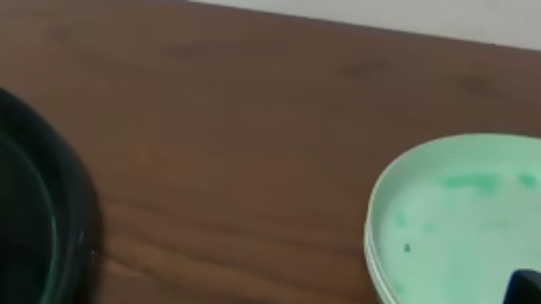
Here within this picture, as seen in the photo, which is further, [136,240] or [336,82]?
[336,82]

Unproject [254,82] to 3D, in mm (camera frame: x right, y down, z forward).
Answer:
(-13, -52, 501)

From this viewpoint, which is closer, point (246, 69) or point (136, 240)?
point (136, 240)

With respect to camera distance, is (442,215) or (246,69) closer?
(442,215)

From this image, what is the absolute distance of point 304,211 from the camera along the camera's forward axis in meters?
0.39

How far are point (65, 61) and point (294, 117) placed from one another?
17.6 centimetres

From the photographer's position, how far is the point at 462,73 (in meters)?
0.55

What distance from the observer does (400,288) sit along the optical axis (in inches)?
13.14

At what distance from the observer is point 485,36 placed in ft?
1.95

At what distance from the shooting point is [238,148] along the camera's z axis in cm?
42.8

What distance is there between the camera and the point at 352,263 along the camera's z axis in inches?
14.17

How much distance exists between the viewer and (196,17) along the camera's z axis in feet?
1.91

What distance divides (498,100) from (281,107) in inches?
6.38

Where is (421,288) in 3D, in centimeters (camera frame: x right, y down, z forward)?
(6.8, 6.2, 33.8)

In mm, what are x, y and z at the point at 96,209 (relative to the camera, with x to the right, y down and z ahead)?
(-96, 32, 365)

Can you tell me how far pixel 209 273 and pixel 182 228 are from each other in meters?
0.04

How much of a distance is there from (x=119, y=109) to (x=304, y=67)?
156 millimetres

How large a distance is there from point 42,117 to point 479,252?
248 mm

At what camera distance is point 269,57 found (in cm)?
53.6

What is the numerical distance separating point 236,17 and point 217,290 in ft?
1.04

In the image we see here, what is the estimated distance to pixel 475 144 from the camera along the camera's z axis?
412 millimetres
